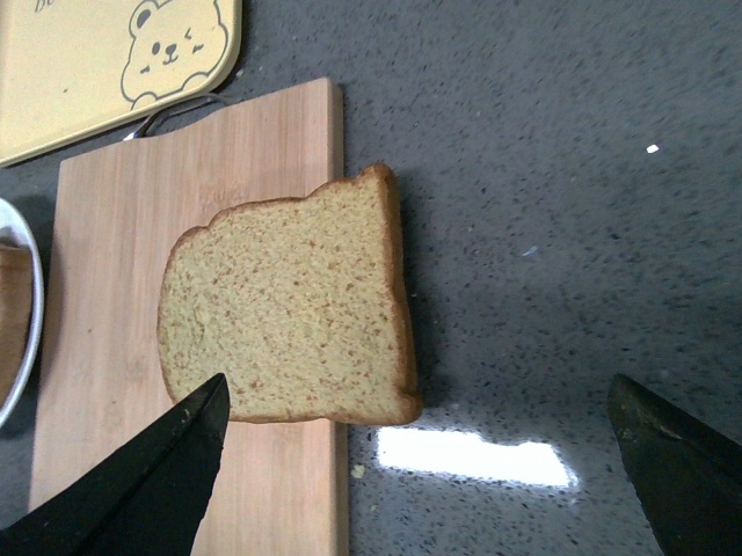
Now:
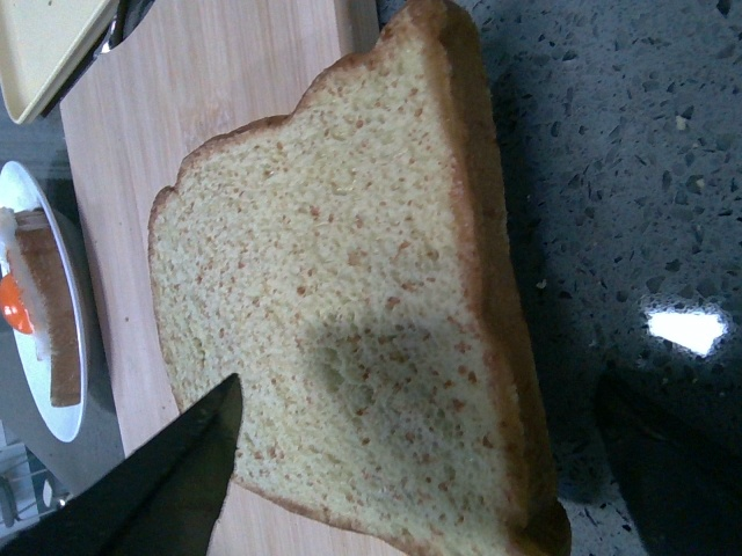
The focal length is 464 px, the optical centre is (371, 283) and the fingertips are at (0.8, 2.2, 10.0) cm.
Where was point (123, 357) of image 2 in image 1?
[70, 365]
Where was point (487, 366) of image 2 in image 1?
[392, 311]
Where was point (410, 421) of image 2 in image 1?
[352, 344]
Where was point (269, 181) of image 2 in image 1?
[286, 227]
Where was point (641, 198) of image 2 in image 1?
[456, 257]
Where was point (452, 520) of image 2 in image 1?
[369, 392]
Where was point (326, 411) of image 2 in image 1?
[300, 349]
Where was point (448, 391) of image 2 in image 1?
[373, 326]
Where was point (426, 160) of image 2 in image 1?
[374, 224]
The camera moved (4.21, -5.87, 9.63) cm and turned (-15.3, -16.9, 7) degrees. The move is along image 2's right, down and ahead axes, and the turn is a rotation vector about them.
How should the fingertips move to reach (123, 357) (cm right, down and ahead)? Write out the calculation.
Same point in image 1: (70, 365)
Lens distortion: small
Corrected for the turn = (70, 365) rotated by (15.3, 16.9, -7) degrees = (244, 261)
Parallax in x = 244 - 123 = 121 px
Pixels from centre = 244 - 371 = -127 px
Depth = (focal length × move right - pixels from centre × move ahead) / parallax = (464 × 4.21 - (-127) × 9.63) / 121 = (1953.44 - (-1223.01)) / 121 = 3176.45 / 121 = 26.3 cm
Right of the camera ≈ -14.3 cm
Down from the camera ≈ 4.2 cm
Offset = (right, down, depth) - fingertips = (-14.3, 4.2, 26.3) - (0.8, 2.2, 10.0) = (-15.1, 2.0, 16.3) cm
Between the fingers? no
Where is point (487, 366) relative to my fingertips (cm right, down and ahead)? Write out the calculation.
Same point in image 1: (392, 311)
Lens distortion: small
Corrected for the turn = (392, 311) rotated by (15.3, 16.9, -7) degrees = (533, 171)
Parallax in y = 171 - 366 = -195 px
Pixels from centre = 171 - 283 = -112 px
Depth = (focal length × move down - pixels from centre × move ahead) / parallax = (464 × (-5.87) - (-112) × 9.63) / (-195) = (-2723.68 - (-1078.56)) / (-195) = -1645.12 / (-195) = 8.4 cm
Right of the camera = (x - centre x) × depth / focal length = (487 - 371) × 8.4 / 464 = 2.1 cm
Down from the camera = (y - centre y) × depth / focal length = (366 - 283) × 8.4 / 464 = 1.5 cm
Offset = (right, down, depth) - fingertips = (2.1, 1.5, 8.4) - (0.8, 2.2, 10.0) = (1.3, -0.7, -1.6) cm
Between the fingers? maybe
